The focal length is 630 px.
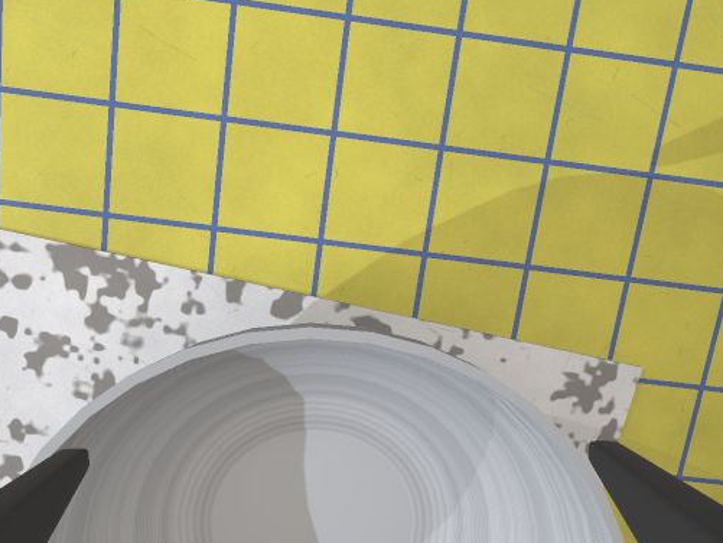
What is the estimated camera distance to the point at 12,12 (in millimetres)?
197

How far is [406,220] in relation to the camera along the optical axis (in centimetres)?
21.7

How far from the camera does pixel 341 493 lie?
0.229m

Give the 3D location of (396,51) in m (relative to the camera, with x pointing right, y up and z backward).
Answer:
(0.011, 0.071, -0.207)

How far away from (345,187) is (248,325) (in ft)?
0.192

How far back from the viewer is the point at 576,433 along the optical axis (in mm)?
235

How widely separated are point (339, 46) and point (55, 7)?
0.090 metres

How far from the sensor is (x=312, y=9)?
8.00 inches

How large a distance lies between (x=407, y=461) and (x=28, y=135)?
17.0cm

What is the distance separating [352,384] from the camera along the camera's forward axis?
0.213 metres

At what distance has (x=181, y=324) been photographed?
218 mm

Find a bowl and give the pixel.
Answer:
[325, 498]

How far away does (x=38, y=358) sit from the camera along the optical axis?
21.7cm

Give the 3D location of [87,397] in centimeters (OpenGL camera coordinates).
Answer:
(-9.7, -4.5, -22.1)

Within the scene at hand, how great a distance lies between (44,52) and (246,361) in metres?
0.118
